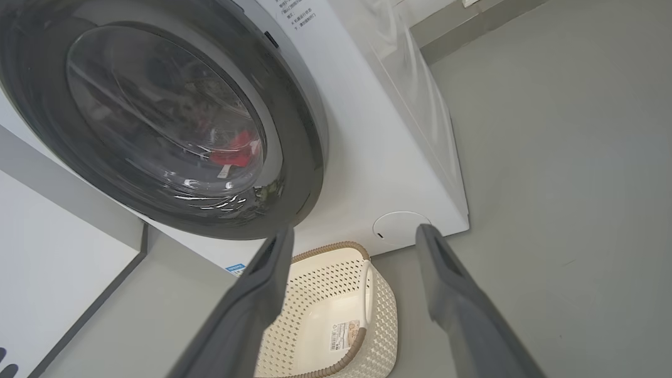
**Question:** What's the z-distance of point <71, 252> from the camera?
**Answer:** Point <71, 252> is at a depth of 1504 mm.

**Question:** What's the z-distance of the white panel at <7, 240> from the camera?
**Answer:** The white panel at <7, 240> is at a depth of 1389 mm.

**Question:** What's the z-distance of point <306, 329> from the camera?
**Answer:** Point <306, 329> is at a depth of 641 mm.

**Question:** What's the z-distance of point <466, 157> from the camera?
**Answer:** Point <466, 157> is at a depth of 664 mm.

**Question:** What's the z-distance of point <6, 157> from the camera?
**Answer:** Point <6, 157> is at a depth of 1325 mm.

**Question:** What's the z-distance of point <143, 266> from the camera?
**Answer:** Point <143, 266> is at a depth of 1548 mm.

